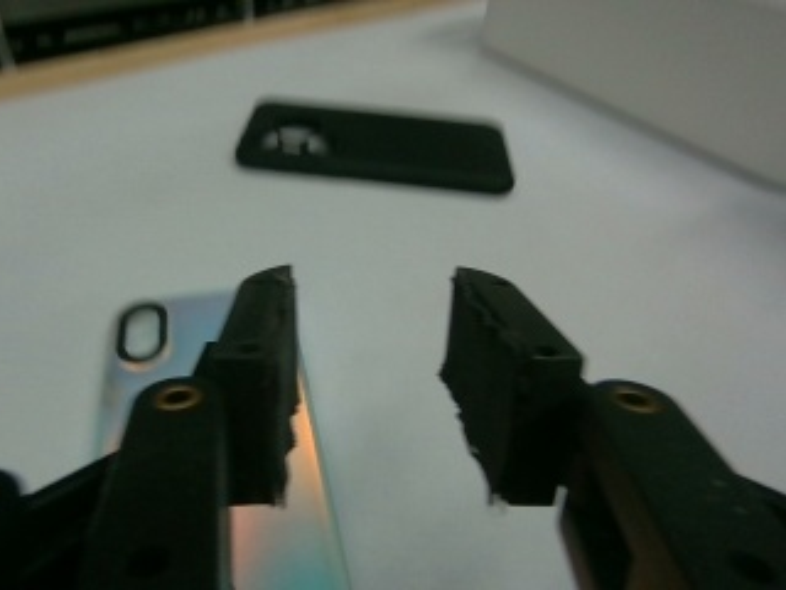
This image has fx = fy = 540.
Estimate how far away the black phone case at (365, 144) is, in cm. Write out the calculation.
Real span: about 15.9 cm
Edge pixels: (246, 132), (507, 160)
Apparent span = sqrt((507 - 246)^2 + (160 - 132)^2) = 262 px
Depth = focal length * real span / apparent span = 540 * 15.9 / 262 = 32.8 cm
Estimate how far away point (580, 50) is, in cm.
38.6
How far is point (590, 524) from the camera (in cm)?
6.8
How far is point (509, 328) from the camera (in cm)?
8.2
